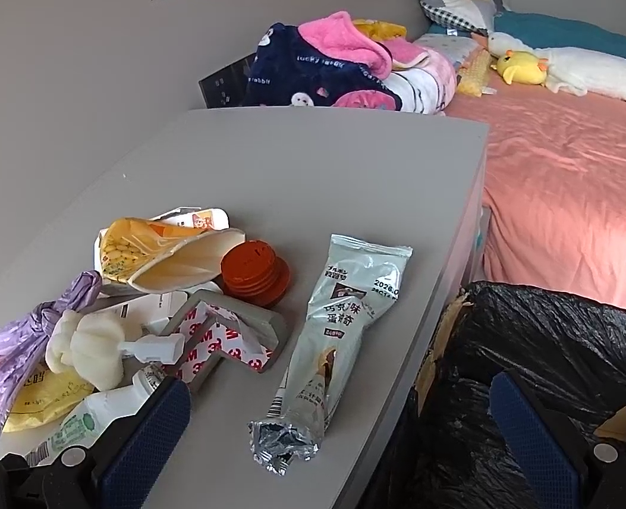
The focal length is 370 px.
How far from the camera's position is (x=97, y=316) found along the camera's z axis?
0.19m

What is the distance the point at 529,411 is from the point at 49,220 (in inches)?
22.00

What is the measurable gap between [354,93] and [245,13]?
1.096 feet

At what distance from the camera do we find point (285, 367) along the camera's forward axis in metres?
0.20

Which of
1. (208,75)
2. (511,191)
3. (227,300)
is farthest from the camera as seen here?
(511,191)

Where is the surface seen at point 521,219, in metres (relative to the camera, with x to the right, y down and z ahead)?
(0.448, -0.082, 0.696)

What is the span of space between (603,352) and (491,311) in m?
0.13

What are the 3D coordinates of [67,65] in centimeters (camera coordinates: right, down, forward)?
(-34.5, -26.5, 37.2)

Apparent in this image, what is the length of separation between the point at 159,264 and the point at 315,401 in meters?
0.11

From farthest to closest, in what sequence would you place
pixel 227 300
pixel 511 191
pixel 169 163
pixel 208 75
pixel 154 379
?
pixel 511 191 > pixel 208 75 > pixel 169 163 > pixel 227 300 > pixel 154 379

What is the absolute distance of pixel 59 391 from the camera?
193mm

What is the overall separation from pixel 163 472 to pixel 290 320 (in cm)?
12.1

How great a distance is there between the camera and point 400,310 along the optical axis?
0.697 ft

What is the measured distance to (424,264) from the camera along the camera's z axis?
0.23 meters

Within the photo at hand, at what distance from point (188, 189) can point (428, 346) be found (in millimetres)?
283

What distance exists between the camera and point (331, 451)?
0.527 feet

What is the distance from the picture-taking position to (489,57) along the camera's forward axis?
1.28 meters

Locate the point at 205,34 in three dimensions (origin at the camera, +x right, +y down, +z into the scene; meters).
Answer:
(-0.202, -0.405, 0.563)

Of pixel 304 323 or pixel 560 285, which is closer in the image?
pixel 304 323

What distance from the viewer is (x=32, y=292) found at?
0.31 meters

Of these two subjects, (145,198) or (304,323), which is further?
(145,198)

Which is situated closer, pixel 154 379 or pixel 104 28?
pixel 154 379

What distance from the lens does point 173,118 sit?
0.57 meters
